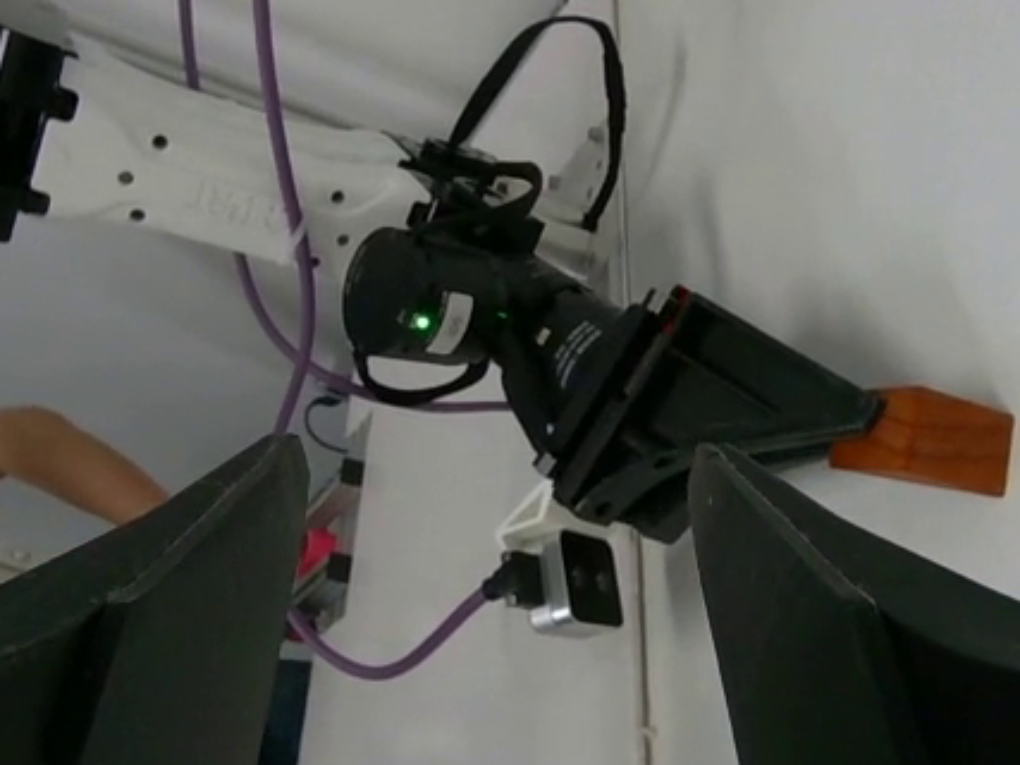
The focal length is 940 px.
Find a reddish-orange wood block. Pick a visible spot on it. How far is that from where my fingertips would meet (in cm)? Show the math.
Where the fingertips would meet: at (489, 466), depth ≈ 14.9 cm
Reddish-orange wood block: at (932, 438), depth ≈ 31.5 cm
Ahead = object depth - fingertip depth = 31.5 - 14.9 = 16.6 cm
Right of the fingertips ≈ 14.6 cm
Down from the fingertips ≈ 1.5 cm
Distance = √(ahead² + right² + down²) = √(16.6² + 14.6² + 1.5²) = 22.2 cm
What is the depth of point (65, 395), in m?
1.498
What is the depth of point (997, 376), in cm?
33.4
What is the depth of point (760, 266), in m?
0.483
